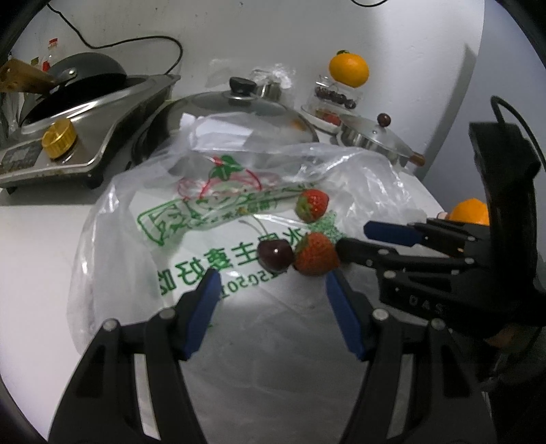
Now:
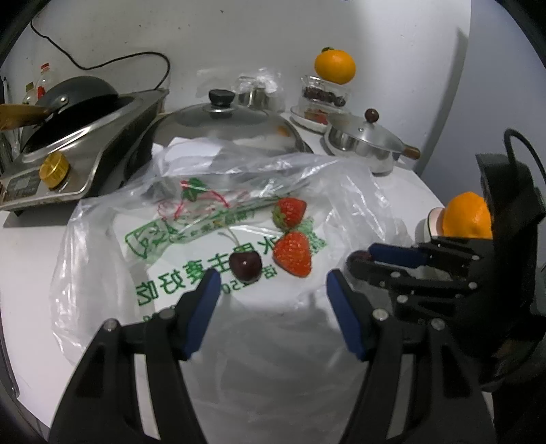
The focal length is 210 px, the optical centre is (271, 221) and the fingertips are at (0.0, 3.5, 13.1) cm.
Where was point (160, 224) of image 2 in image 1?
[181, 206]
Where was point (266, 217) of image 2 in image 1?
[288, 209]
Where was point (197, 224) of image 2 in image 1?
[222, 209]
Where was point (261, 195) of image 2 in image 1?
[294, 180]
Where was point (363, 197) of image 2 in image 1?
[384, 189]
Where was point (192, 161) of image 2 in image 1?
[224, 138]
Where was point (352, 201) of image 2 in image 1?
[374, 194]
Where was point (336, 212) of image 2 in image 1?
[357, 207]
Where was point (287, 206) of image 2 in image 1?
[313, 197]
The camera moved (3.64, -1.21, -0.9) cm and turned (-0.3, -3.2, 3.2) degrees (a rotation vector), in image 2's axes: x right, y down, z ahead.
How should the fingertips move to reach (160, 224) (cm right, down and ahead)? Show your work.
Match in image 1: (181, 206)
Lens distortion: too large to triangulate
Estimated depth ≈ 17.6 cm
Right of the camera ≈ -10.4 cm
Down from the camera ≈ 0.3 cm
From the fingertips = (right, down, depth) − fingertips = (-10.4, 0.3, 17.6) − (0.0, 3.5, 13.1) = (-10.4, -3.2, 4.5) cm
Between the fingers? no
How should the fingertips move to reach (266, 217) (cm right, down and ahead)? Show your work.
Match in image 1: (288, 209)
Lens distortion: small
Corrected for the turn = (288, 209) rotated by (0.3, 3.2, -3.2) degrees = (299, 207)
Disparity in x = 299 − 266 = 33 px
Pixels from centre = 299 − 271 = 28 px
Depth = (focal length × move right − pixels from centre × move ahead) / disparity = (210 × 3.64 − 28 × (-0.9)) / 33 = (764.4 − (-25.2)) / 33 = 789.6 / 33 = 23.9 cm
Right of the camera = (x − centre x) × depth / focal length = (266 − 271) × 23.9 / 210 = -0.6 cm
Down from the camera = (y − centre y) × depth / focal length = (217 − 221) × 23.9 / 210 = -0.5 cm
From the fingertips = (right, down, depth) − fingertips = (-0.6, -0.5, 23.9) − (0.0, 3.5, 13.1) = (-0.6, -4.0, 10.8) cm
Between the fingers? no
